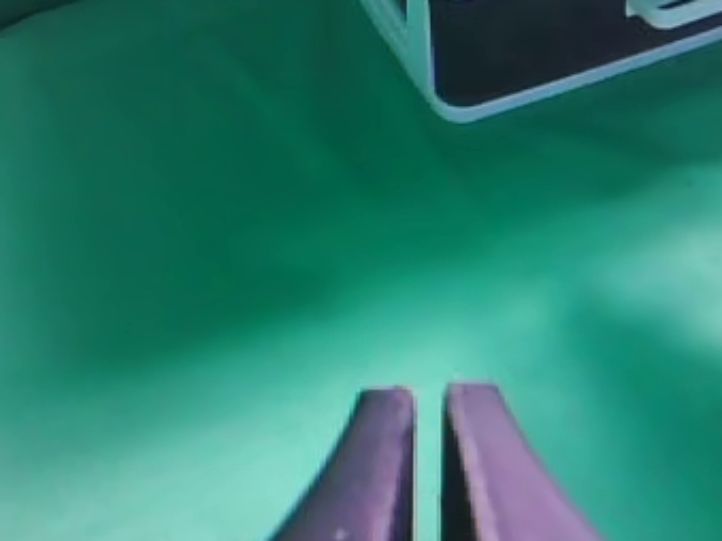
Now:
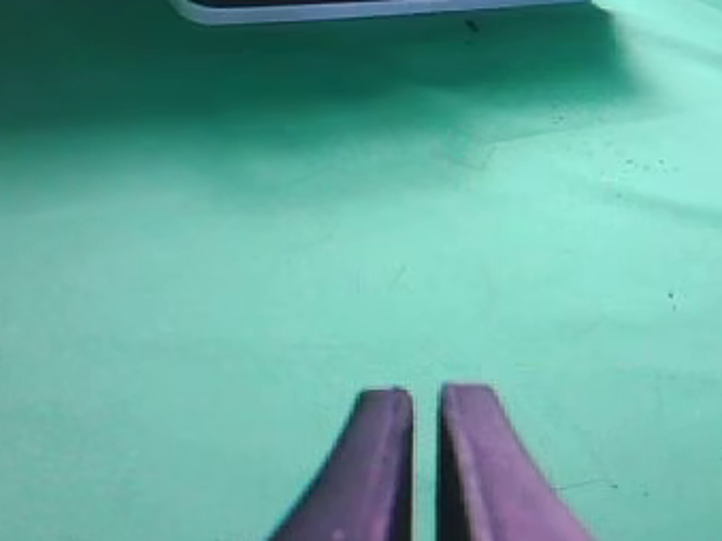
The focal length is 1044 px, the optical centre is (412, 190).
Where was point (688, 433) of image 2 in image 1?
out of view
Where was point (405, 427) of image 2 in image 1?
on the gripper
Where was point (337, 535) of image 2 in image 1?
on the gripper
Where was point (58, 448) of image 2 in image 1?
out of view
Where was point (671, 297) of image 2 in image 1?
out of view
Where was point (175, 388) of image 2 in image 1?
out of view
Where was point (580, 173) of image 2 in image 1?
out of view
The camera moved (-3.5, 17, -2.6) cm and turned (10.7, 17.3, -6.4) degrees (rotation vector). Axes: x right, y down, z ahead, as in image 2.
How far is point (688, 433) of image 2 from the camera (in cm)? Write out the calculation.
Match in image 1: out of view, so can't triangulate
Estimated depth ~ 45.3 cm
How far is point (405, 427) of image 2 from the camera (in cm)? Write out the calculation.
Match in image 1: it moves with the camera, so can't triangulate
Estimated depth ~ 10.8 cm
